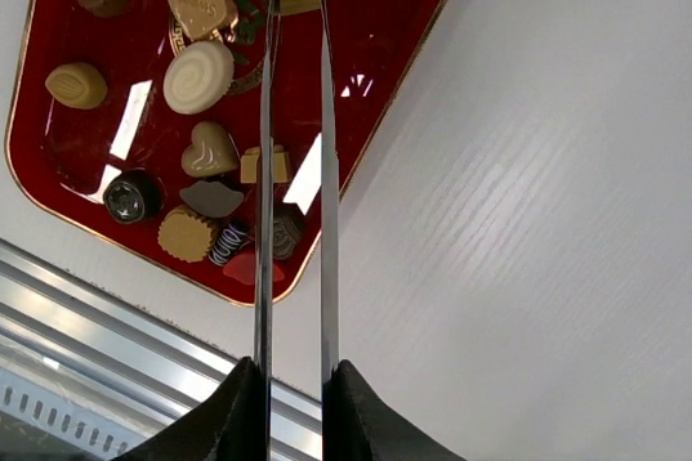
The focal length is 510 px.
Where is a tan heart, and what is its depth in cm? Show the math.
Location: (210, 156)
Endpoints: (197, 124), (214, 174)
Span in the image = √((214 − 197)² + (174 − 124)²) = 53 px
Physical span ≈ 2.5 cm
Depth = focal length × physical span ÷ span in the image = 510 × 2.5 ÷ 53 = 24.1 cm
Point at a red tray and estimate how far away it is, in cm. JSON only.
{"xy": [59, 156], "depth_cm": 27.3}
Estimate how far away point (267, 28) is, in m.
0.231
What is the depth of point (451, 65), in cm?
23.2
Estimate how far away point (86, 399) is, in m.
0.347
